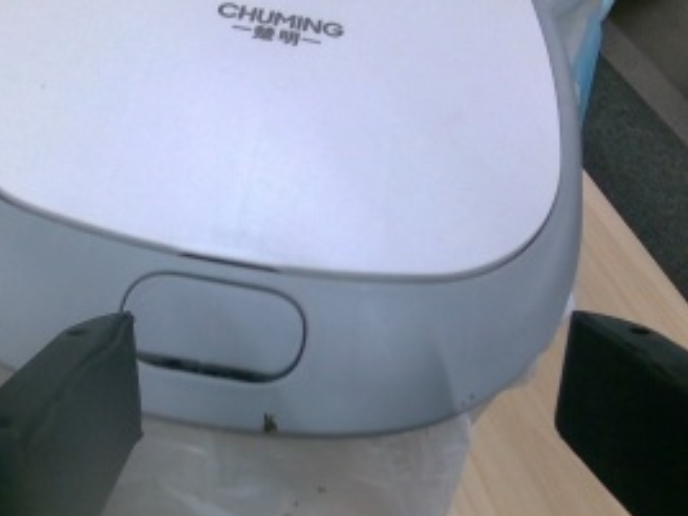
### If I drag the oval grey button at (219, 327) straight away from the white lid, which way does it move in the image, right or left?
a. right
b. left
b.

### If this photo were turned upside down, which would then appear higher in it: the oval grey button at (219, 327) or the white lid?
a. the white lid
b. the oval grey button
b.

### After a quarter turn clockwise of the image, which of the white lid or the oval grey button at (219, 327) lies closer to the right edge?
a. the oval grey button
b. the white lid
b.

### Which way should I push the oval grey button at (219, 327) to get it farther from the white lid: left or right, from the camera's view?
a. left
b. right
a.

